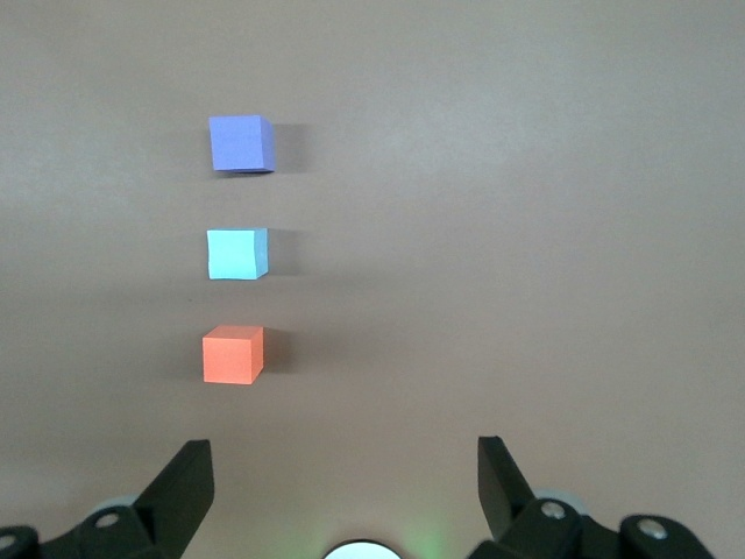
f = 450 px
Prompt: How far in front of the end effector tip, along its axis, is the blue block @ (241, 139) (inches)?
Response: Around 15.1 inches.

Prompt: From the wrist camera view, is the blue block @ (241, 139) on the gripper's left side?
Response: Yes.

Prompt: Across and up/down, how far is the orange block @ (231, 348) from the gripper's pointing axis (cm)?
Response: 16.9 centimetres left and 7.3 centimetres down.

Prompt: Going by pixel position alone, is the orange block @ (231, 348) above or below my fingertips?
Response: Above.

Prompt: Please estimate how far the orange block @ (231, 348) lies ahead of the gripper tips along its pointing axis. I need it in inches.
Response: Around 15.9 inches.

